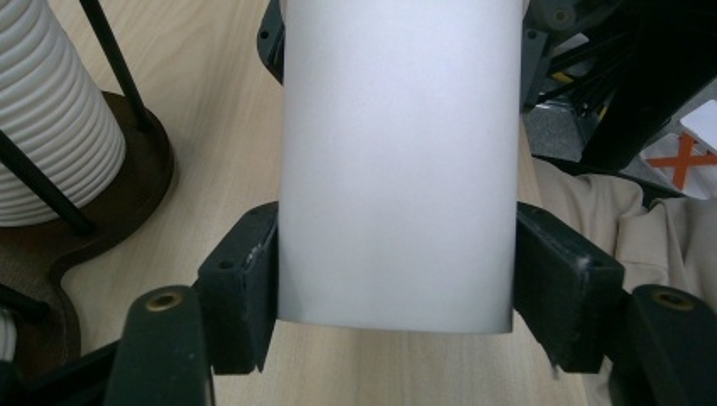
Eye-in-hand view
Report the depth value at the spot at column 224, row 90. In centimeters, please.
23.8

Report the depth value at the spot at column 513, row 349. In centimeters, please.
17.3

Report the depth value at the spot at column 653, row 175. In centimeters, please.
119.7

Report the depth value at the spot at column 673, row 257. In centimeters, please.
28.4

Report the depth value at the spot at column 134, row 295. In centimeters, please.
16.3

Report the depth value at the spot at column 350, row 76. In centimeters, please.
6.8

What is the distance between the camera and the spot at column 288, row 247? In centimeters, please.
7.8

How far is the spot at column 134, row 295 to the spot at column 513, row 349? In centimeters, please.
17.6

